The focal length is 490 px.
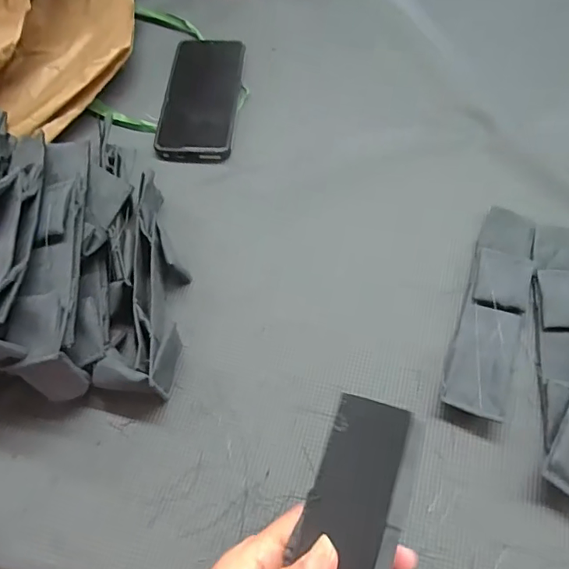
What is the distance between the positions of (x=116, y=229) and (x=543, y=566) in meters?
0.403

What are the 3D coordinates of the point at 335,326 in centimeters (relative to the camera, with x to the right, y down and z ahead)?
(5.6, 4.7, 54.0)

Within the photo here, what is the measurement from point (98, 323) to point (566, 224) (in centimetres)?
42.4

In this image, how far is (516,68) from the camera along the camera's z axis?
0.566 m

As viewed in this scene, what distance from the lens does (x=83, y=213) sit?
0.394 metres

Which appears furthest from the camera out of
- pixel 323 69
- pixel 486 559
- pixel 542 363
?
pixel 323 69

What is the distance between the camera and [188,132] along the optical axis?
0.510 m

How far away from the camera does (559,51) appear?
580 mm

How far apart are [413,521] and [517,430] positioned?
0.105 m

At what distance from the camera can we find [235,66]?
549mm

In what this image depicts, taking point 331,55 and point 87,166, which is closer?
point 87,166

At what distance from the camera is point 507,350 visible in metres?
0.394

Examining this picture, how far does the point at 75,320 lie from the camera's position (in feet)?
1.176

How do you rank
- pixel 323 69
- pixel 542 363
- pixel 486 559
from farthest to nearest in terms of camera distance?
pixel 323 69, pixel 542 363, pixel 486 559

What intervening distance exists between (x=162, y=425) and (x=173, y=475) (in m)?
0.038

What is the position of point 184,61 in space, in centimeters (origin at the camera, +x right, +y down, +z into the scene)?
(-11.1, -24.8, 54.8)

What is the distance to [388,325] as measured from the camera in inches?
21.26

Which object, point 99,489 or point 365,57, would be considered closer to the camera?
point 99,489

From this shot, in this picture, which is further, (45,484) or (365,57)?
(365,57)

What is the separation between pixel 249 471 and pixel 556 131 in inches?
17.59

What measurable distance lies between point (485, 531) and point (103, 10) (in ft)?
2.092

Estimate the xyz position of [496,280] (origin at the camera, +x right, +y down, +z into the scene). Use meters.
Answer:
(0.179, -0.004, 0.417)

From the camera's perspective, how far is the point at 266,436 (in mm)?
379
